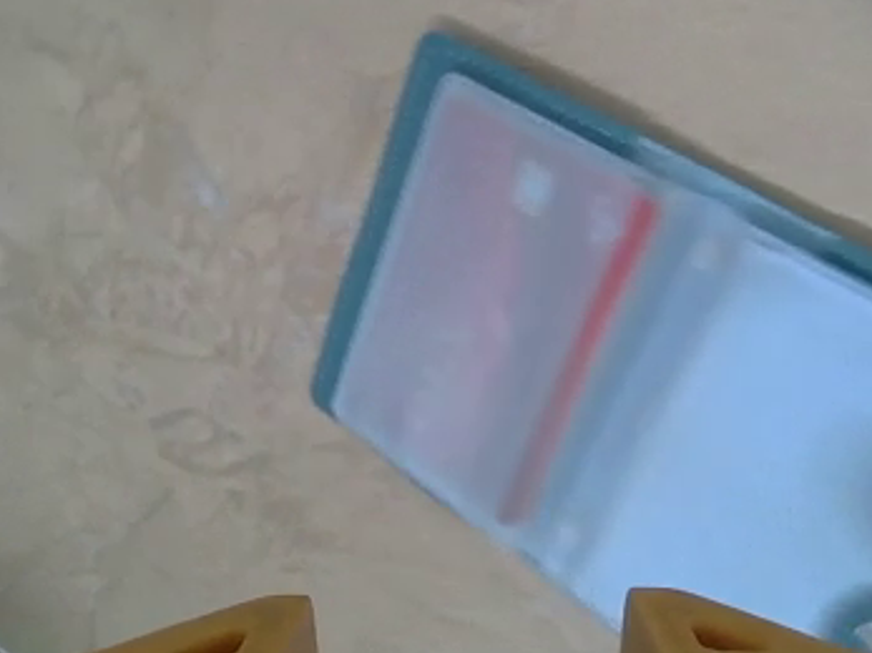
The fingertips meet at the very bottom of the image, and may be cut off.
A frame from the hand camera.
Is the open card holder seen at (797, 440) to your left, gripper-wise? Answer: nope
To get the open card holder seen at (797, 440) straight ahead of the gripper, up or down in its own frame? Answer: down
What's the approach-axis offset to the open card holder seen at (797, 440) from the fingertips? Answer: approximately 8.8 centimetres
